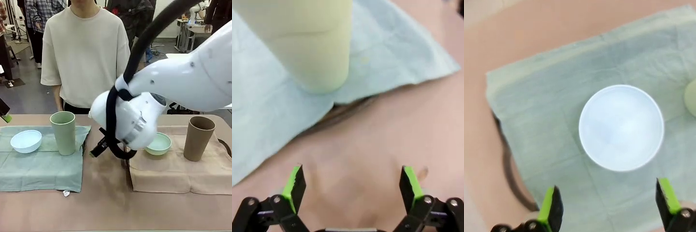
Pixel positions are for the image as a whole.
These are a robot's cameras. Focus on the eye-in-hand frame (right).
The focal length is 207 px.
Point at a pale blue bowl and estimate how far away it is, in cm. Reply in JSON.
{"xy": [621, 127], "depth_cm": 30.3}
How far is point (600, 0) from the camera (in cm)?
34.3
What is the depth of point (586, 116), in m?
0.291
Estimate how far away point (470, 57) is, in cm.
30.0
